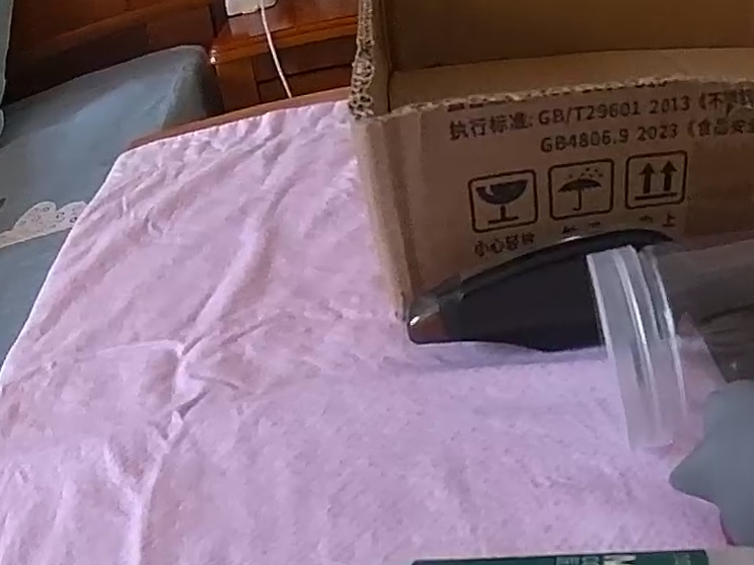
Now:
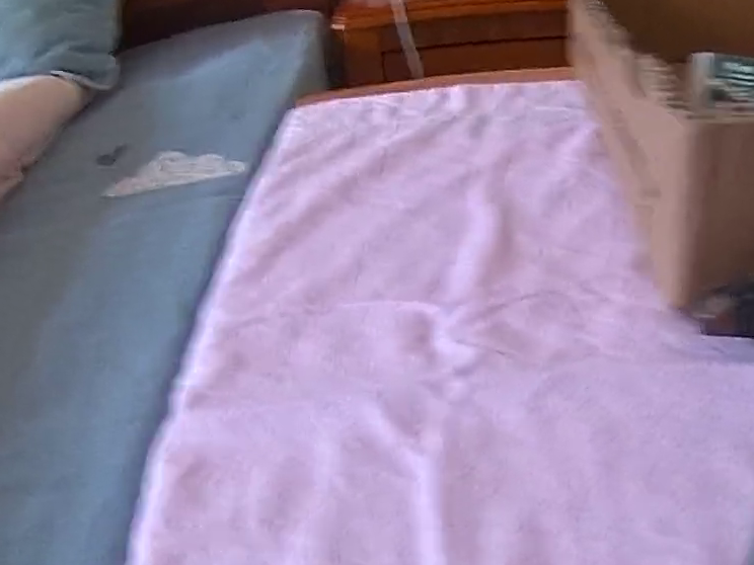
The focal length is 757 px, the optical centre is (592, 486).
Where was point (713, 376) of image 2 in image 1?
[428, 386]
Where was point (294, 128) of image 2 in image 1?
[114, 173]
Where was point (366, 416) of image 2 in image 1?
[101, 458]
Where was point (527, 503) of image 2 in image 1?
[218, 536]
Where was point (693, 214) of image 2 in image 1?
[389, 217]
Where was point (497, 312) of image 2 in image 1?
[235, 342]
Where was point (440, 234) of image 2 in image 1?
[207, 267]
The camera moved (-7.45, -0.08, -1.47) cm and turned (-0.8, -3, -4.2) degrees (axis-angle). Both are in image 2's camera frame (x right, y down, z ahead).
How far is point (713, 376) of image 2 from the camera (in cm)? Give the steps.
Same point in image 1: (428, 386)
Lens distortion: small
Corrected for the turn = (428, 386) rotated by (0.8, 3, 4.2) degrees = (477, 366)
Parallax in x = 477 - 713 = -236 px
Pixels from centre = 477 - 592 = -115 px
Depth = (focal length · move right - pixels from centre · move ahead) / parallax = (757 · (-7.45) - (-115) · (-1.47)) / (-236) = (-5639.65 - 169.05) / (-236) = -5808.7 / (-236) = 24.6 cm
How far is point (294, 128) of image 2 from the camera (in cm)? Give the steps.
Same point in image 1: (114, 173)
Lens distortion: too large to triangulate
Depth ≈ 37.3 cm
